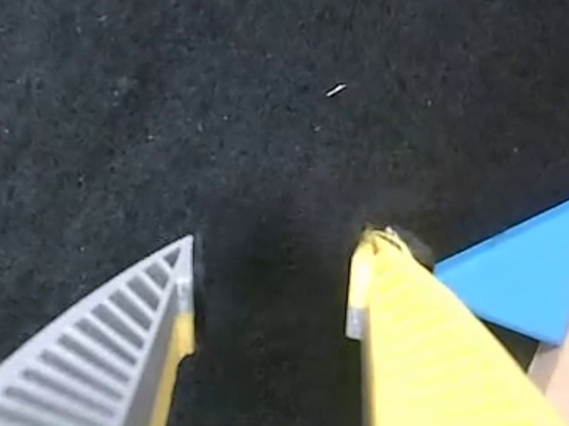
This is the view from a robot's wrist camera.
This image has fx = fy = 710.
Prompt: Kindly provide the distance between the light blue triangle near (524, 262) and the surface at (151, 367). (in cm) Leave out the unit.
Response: 8.2

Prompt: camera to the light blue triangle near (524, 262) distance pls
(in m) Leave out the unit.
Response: 0.151

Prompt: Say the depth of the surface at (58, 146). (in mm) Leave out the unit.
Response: 140

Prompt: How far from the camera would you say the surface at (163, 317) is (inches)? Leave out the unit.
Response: 4.5

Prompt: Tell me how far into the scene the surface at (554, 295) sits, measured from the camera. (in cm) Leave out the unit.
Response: 15.2

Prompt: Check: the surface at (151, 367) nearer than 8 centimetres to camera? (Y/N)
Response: N

